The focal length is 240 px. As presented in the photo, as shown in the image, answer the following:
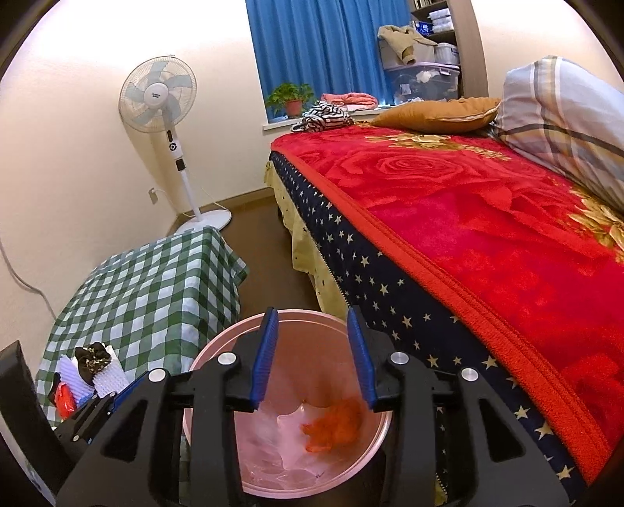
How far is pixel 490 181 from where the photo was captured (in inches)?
10.06

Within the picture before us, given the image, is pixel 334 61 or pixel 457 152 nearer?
pixel 457 152

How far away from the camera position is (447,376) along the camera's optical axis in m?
0.07

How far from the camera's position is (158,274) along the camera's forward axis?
43.9cm

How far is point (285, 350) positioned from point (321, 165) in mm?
328

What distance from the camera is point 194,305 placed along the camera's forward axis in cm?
35.4

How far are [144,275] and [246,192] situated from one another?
122.8 centimetres

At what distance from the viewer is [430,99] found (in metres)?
1.53

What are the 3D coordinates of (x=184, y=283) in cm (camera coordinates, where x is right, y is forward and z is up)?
(-23.0, 39.1, -4.9)

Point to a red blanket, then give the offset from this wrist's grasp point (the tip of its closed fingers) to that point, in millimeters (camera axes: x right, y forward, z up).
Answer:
[487,218], offset (170, 56, 74)

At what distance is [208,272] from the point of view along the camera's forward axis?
0.46m

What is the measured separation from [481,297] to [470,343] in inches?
1.26

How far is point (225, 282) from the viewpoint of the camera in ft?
1.74

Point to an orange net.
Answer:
(335, 425)

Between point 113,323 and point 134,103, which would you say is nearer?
point 113,323

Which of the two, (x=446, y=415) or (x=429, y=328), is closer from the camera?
(x=446, y=415)

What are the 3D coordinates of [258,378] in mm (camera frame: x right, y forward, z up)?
(-18, 73, -42)

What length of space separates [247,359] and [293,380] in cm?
36.3

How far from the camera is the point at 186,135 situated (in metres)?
1.22
